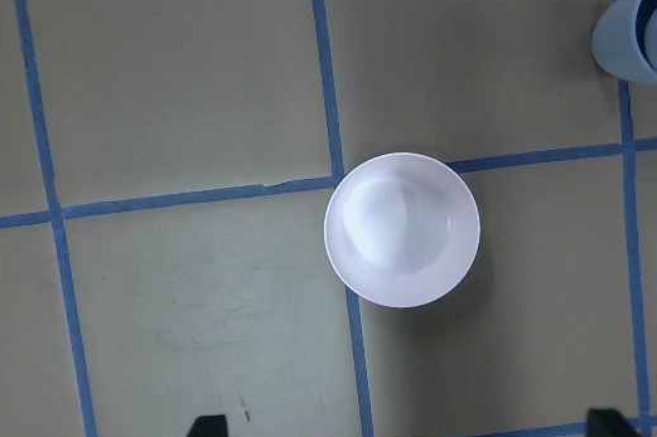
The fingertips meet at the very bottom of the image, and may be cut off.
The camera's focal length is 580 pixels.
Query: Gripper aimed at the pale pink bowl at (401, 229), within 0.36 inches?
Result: no
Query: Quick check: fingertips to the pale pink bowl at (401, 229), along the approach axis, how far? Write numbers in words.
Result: thirteen inches
